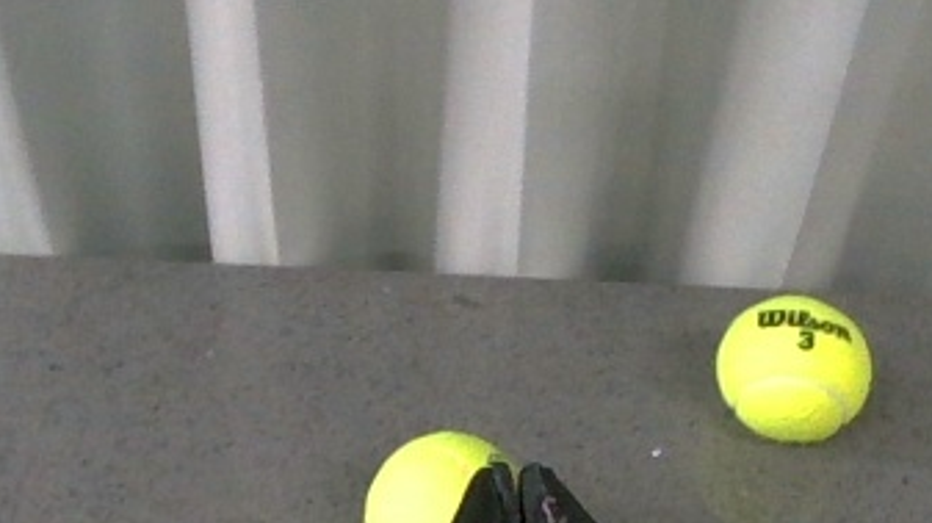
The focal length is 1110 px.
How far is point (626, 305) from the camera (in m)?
0.625
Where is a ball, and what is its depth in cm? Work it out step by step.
Pixel: (795, 358)
Edges: (717, 368), (869, 368)
Size in the image = 869 - 717 = 152 px
Actual size ≈ 6.7 cm
Distance = focal length · actual size / size in the image = 1110 · 6.7 / 152 = 48.9 cm
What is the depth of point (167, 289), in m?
0.622
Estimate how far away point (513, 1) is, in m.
0.536
